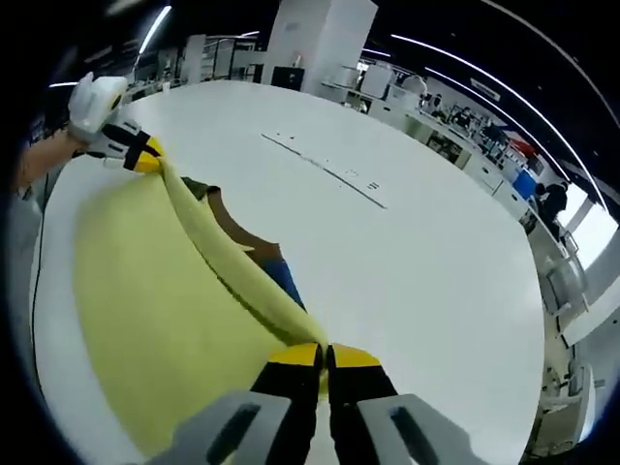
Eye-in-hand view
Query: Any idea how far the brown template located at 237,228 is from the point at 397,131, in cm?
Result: 78.1
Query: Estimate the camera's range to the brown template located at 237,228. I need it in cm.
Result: 19.2
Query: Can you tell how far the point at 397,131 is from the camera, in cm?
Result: 69.0
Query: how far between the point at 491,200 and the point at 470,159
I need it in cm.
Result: 139.9
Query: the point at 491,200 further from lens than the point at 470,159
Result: No
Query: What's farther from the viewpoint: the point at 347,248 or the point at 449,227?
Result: point at 449,227
